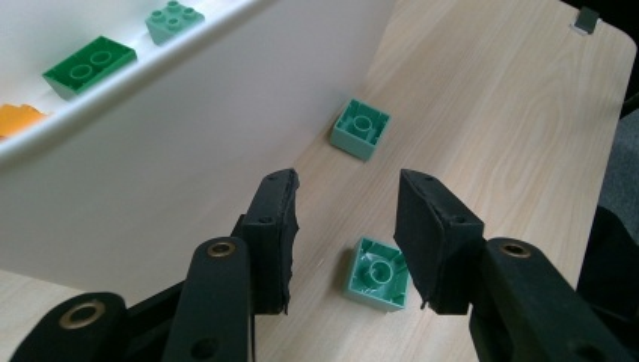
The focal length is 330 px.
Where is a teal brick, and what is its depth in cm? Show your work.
Location: (362, 121)
Edges: (348, 150), (370, 106)
Span in the image = √((370 − 348)² + (150 − 106)²) = 49 px
True span ≈ 3.7 cm
Distance = focal length × true span ÷ span in the image = 330 × 3.7 ÷ 49 = 24.9 cm
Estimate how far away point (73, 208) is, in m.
0.078
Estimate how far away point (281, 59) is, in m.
0.116
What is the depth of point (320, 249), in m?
0.203
